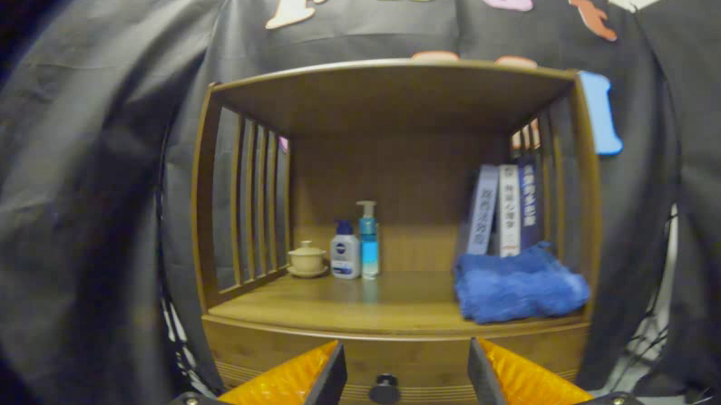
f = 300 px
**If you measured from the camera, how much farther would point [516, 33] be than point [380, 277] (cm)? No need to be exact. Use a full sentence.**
Point [516, 33] is more remote from the camera than point [380, 277] by 9 cm.

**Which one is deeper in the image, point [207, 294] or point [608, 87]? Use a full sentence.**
Comparing point [608, 87] with point [207, 294], the object at greater depth is point [608, 87].

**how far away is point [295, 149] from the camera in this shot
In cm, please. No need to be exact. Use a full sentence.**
Point [295, 149] lies at roughly 74 cm from the camera.

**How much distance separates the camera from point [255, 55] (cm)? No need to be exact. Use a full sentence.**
The scene depth at point [255, 55] is 81 cm.

